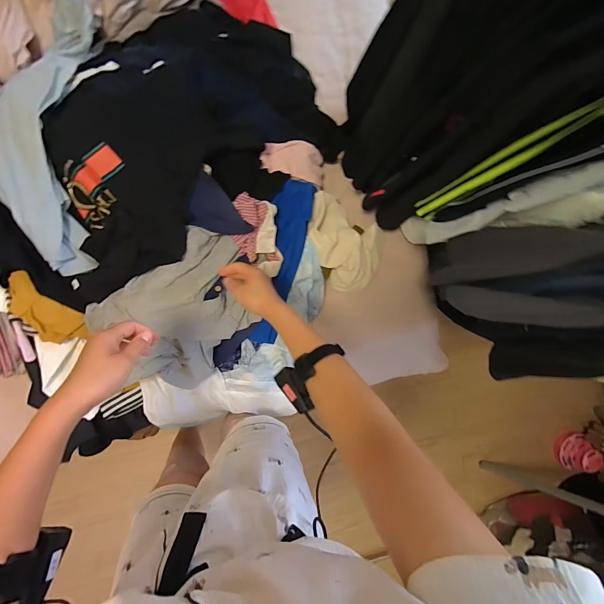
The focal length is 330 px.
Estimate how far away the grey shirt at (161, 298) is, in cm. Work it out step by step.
Opposite edges: (93, 333), (219, 234)
Real size ≈ 32.8 cm
Size in pixels = sqrt((219 - 93)^2 + (333 - 234)^2) = 160 px
Depth = focal length * real size / size in pixels = 330 * 32.8 / 160 = 67.6 cm
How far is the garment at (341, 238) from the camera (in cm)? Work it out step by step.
Opposite edges: (334, 197), (334, 289)
Real size ≈ 22.2 cm
Size in pixels = 289 - 197 = 92 px
Depth = focal length * real size / size in pixels = 330 * 22.2 / 92 = 79.6 cm
